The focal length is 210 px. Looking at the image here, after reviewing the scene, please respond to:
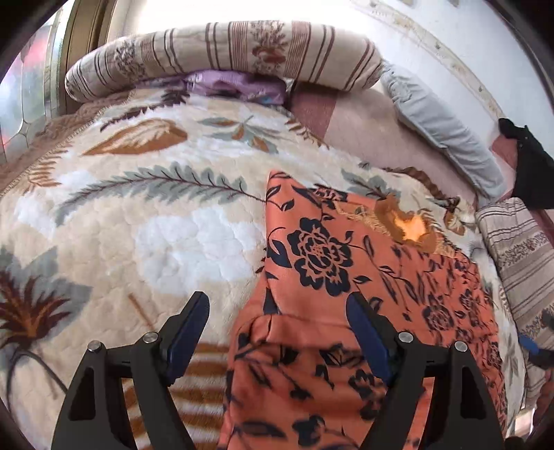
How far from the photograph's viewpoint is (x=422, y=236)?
294 millimetres

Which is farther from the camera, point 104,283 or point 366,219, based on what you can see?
point 366,219

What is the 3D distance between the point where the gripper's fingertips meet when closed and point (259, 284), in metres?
0.024

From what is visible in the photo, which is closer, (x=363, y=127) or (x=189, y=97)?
(x=189, y=97)

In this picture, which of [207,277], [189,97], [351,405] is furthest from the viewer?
[189,97]

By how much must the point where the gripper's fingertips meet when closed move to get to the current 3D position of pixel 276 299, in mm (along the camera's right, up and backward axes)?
(0, -7, -9)

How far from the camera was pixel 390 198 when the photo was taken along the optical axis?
1.003 ft

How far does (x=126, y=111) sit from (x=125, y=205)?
28.7cm

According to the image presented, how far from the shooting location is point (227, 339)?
0.428 feet

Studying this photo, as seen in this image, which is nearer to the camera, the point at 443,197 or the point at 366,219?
the point at 366,219

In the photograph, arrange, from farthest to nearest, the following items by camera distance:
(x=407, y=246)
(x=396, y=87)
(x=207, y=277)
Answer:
(x=396, y=87) → (x=407, y=246) → (x=207, y=277)

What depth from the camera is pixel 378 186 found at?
395 millimetres

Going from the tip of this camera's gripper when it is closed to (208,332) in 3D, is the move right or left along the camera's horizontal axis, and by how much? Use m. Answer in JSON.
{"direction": "left", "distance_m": 0.046}

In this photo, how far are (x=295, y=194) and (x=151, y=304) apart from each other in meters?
0.169

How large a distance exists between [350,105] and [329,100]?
0.056 m

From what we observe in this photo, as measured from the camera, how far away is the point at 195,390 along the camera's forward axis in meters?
0.097

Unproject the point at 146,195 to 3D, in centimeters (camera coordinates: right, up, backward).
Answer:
(-13.2, 4.3, -18.5)

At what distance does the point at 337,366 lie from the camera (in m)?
0.131

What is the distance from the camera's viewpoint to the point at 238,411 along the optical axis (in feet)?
0.293

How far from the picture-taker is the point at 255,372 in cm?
10.7

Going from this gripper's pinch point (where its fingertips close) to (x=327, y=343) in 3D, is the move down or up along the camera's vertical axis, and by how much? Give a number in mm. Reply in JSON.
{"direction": "down", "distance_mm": 37}

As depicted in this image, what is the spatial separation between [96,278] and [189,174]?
0.507 feet

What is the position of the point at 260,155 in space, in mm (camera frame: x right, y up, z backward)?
(-23, 121, -297)

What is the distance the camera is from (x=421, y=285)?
0.207 meters

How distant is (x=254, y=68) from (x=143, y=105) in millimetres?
239

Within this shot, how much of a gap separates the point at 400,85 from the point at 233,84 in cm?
45.4

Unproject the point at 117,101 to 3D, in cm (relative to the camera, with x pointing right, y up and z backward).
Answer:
(-35.1, 30.1, -29.5)
